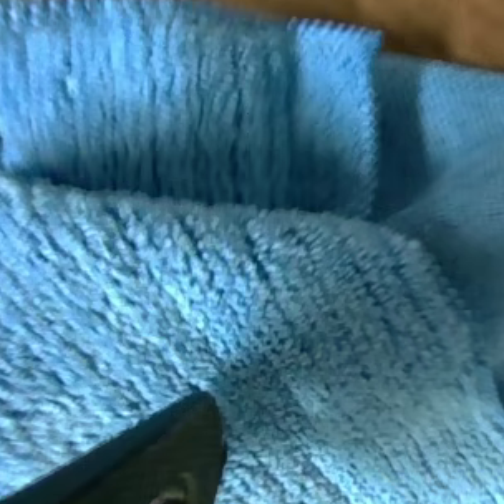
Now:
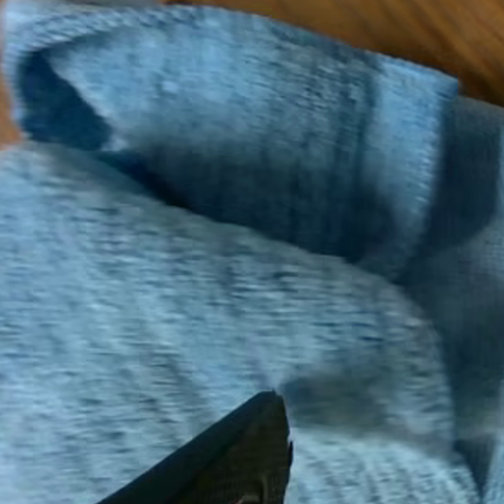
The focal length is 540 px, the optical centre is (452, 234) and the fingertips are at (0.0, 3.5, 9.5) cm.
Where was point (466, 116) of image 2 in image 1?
[390, 72]
